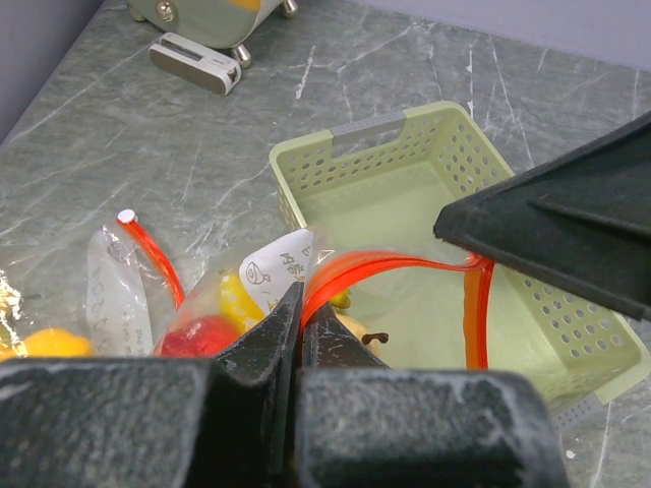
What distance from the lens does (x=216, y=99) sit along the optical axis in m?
0.47

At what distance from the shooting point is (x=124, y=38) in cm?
49.6

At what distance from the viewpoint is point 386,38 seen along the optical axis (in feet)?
1.85

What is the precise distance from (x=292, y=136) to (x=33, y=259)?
0.29m

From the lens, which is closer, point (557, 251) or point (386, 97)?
point (557, 251)

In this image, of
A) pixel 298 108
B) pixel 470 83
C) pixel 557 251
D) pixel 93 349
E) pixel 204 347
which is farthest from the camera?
pixel 470 83

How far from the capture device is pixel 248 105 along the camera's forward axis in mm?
474

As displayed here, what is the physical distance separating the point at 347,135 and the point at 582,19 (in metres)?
0.46

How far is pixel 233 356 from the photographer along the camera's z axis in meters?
0.09

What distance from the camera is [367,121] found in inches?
14.77

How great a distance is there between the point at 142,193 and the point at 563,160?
1.242ft

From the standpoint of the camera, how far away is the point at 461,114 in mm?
403

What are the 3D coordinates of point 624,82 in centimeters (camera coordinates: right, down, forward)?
(45.2, -24.8, 59.4)

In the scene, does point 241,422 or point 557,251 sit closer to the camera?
point 241,422

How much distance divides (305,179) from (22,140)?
301mm

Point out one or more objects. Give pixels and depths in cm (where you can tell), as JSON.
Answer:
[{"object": "pale green tray", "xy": [407, 187], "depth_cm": 44.7}, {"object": "clear zip-top bag", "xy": [267, 276]}]

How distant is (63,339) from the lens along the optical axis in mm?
289

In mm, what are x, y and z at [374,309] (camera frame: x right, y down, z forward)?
(48, 59, 377)
